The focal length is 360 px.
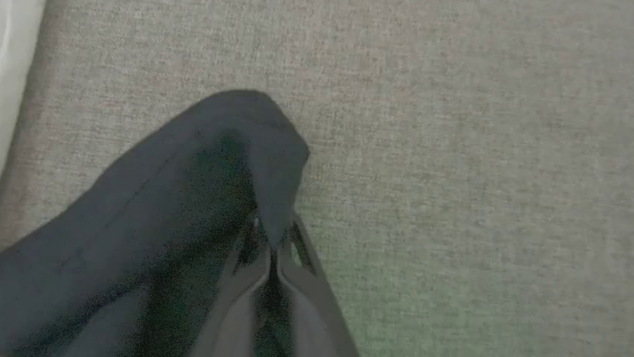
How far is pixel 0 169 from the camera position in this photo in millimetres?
98

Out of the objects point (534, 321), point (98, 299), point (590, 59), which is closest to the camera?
point (98, 299)

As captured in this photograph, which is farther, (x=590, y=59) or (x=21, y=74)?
(x=590, y=59)

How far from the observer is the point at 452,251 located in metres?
0.119

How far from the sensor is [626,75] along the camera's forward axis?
0.147m

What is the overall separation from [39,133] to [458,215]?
13.7cm

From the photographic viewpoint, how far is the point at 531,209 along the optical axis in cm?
12.7

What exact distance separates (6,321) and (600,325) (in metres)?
0.181

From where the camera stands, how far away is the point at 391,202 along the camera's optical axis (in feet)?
0.391

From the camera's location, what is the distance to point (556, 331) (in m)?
0.121

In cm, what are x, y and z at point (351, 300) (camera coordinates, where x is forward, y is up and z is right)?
(11.1, -3.6, 1.0)

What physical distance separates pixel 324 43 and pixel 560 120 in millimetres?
88

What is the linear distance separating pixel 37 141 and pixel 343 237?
0.331 feet

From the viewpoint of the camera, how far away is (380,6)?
13.7cm

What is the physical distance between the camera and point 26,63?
10.5cm

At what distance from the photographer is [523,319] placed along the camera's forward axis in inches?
4.70

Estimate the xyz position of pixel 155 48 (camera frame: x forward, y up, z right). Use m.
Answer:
(0.118, 0.045, -0.056)

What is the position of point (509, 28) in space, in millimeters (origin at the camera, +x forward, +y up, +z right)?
(143, 57, 72)

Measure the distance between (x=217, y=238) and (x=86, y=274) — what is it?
38 millimetres

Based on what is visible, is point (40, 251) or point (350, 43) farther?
point (350, 43)

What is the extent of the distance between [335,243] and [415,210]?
0.093ft

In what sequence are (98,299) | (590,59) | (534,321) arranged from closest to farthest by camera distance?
1. (98,299)
2. (534,321)
3. (590,59)
